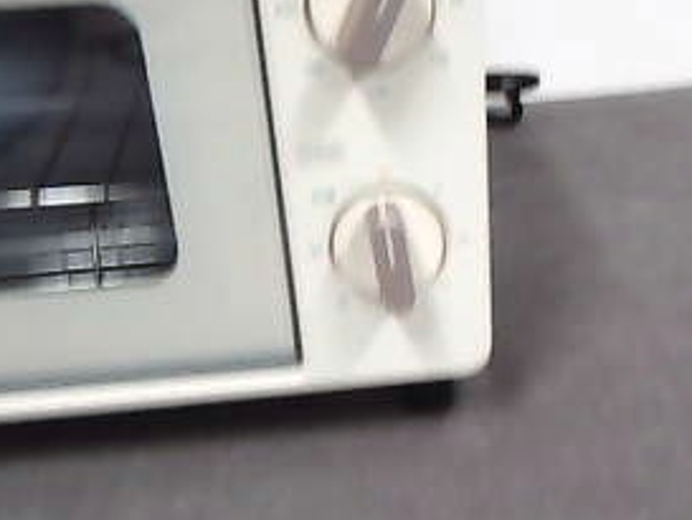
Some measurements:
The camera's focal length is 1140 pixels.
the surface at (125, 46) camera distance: 344 millimetres
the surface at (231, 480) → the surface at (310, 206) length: 99 millimetres
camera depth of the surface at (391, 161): 357 millimetres
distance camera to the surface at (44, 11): 338 millimetres
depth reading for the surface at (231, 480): 388 millimetres
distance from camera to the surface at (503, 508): 363 millimetres
